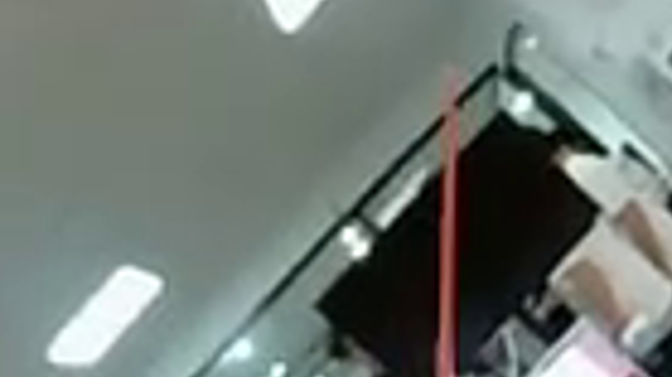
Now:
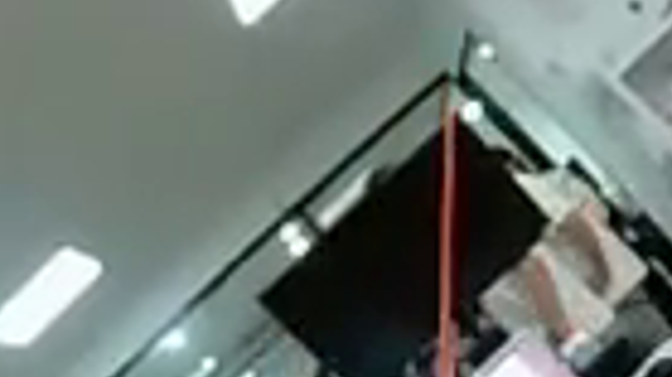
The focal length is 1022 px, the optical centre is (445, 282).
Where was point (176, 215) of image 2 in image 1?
[231, 225]
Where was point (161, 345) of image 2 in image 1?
[229, 356]
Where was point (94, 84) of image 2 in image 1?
[139, 103]
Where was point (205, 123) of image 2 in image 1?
[254, 133]
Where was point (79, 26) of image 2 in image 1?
[119, 46]
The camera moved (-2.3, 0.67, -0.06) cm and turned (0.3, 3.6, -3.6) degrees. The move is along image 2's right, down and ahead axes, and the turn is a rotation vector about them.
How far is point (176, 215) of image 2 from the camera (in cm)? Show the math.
Match in image 1: (231, 225)
Lens distortion: too large to triangulate
Estimated depth ≈ 519.2 cm
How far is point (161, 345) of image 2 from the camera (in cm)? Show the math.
Match in image 1: (229, 356)
Lens distortion: too large to triangulate
Estimated depth ≈ 532.6 cm
